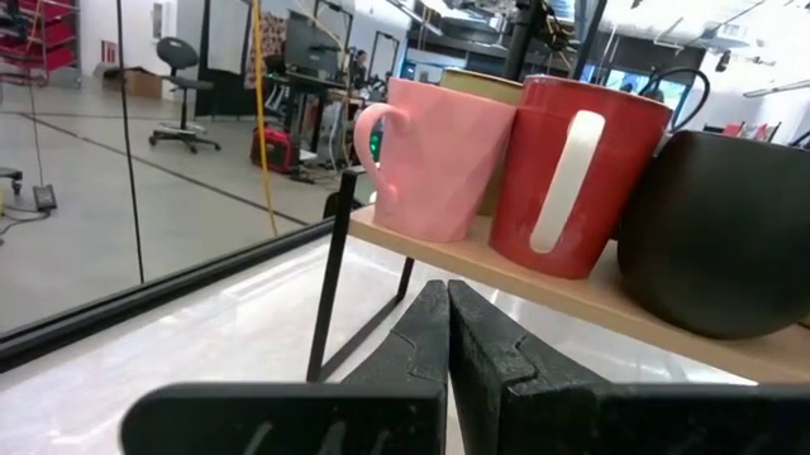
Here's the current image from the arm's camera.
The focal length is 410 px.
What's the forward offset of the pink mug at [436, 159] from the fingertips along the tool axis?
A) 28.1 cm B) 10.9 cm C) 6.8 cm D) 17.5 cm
D)

